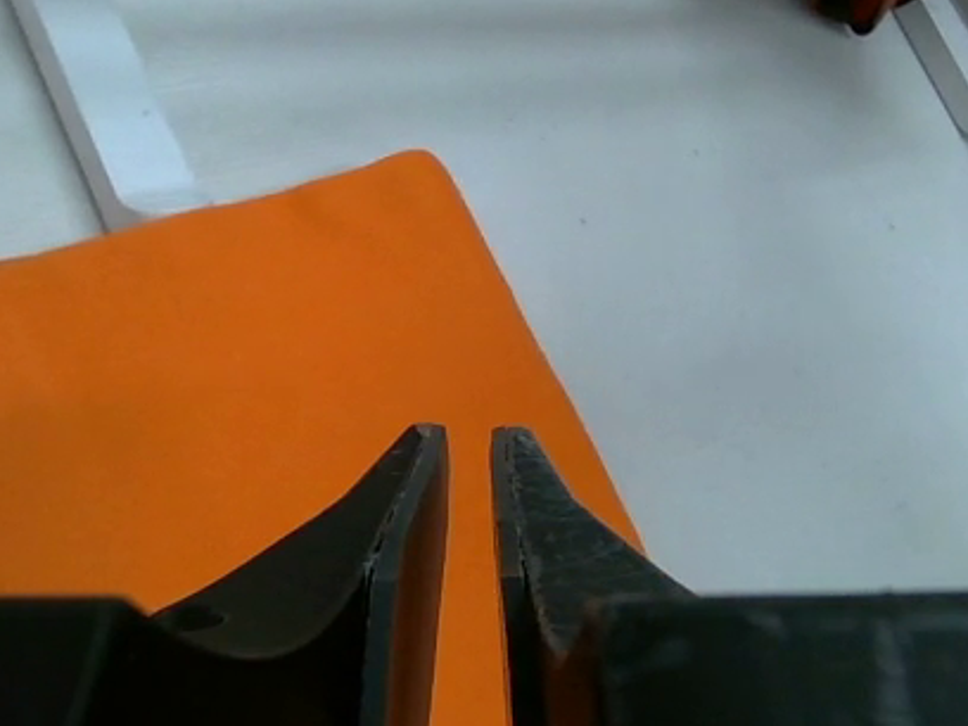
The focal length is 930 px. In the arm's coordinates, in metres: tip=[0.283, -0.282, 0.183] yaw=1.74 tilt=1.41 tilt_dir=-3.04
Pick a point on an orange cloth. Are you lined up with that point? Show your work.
Orange cloth: pixel (117, 411)
Going straight down, the gripper lands at: (269, 644)
Error right in the picture ≈ -0.057 m
Error up in the picture ≈ 0.059 m
Picture right, in the arm's axes = (cos(yaw), sin(yaw)) = (cos(1.74), sin(1.74)) = (-0.168, 0.986)
Picture up, in the arm's axes = (-sin(yaw), cos(yaw)) = (-0.986, -0.168)
Move = error right × picture right + error up × picture up = -0.057 × (-0.168, 0.986) + 0.059 × (-0.986, -0.168) = (-0.049, -0.066) m
Goal = tip + move = (0.283, -0.282) + (-0.049, -0.066) = (0.234, -0.348) m
Distance to move = √((-0.049)² + (-0.066)²) = 0.082 m
Lined up (within 0.02 m)? 0.082 ≥ 0.02, so no
